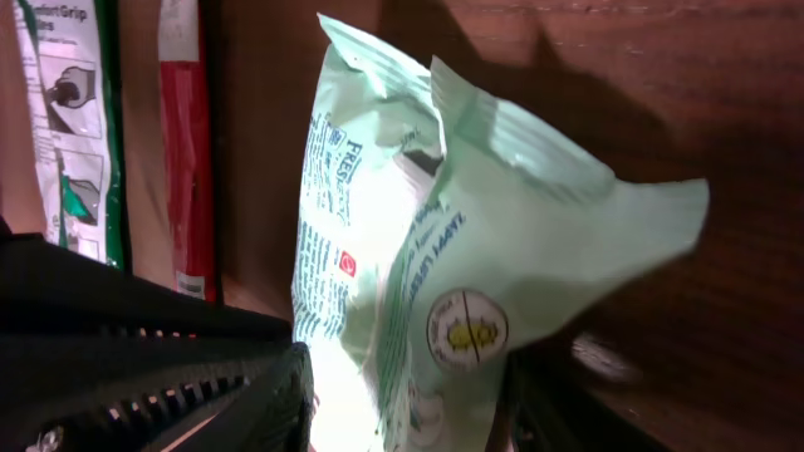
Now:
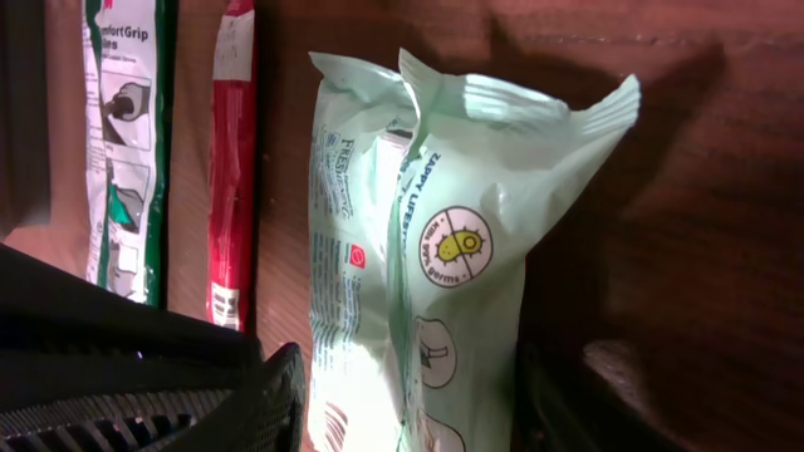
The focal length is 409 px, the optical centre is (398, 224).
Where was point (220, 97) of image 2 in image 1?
[168, 80]
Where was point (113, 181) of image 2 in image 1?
[65, 172]
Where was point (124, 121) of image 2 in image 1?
[70, 108]
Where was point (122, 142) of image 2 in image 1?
[70, 131]
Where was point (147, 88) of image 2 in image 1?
[92, 72]
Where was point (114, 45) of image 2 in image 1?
[51, 27]
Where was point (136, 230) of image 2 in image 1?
[94, 222]
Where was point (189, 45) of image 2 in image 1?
[132, 25]
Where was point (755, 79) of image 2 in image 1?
[680, 45]
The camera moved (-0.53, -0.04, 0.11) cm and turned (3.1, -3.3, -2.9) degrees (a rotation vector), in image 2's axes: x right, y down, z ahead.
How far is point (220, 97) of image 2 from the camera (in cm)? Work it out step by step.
Match in image 1: (168, 80)
Lens distortion: small
Without the rotation = (168, 80) rotated by (-3.1, 3.3, 2.9) degrees = (208, 98)
Disparity in x = 208 - 220 = -12 px
Pixels from centre = 208 - 398 = -190 px
Depth = (focal length * move right - pixels from centre * move ahead) / disparity = (409 * (-0.53) - (-190) * 0.11) / (-12) = (-216.77 - (-20.9)) / (-12) = -195.87 / (-12) = 16.3 cm
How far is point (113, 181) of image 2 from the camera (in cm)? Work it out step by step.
Match in image 1: (65, 172)
Lens distortion: small
Without the rotation = (65, 172) rotated by (-3.1, 3.3, 2.9) degrees = (107, 181)
Disparity in x = 107 - 113 = -6 px, too small to triangulate
Estimated depth ~ 23.3 cm
